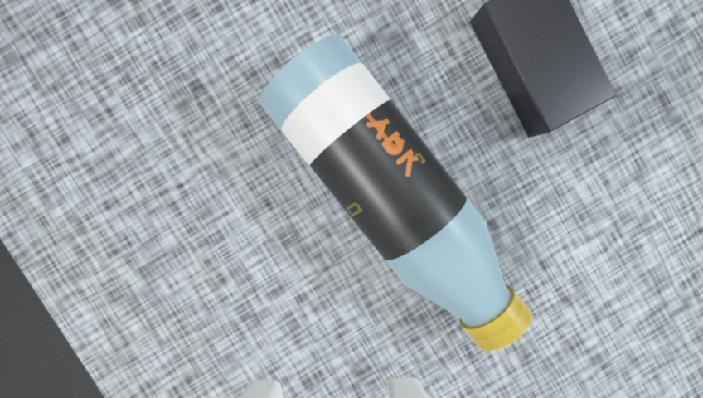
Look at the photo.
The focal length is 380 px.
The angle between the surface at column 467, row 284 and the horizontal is 21 deg.
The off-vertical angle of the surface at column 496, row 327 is 75 deg.
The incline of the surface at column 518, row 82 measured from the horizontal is 89 deg.
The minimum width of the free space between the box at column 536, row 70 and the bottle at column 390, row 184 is 51mm.
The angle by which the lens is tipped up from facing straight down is 3 deg.
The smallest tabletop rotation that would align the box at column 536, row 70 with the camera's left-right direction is 62 deg.
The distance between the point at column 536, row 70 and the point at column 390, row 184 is 94mm.
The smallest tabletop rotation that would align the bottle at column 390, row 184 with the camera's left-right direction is 51 deg.
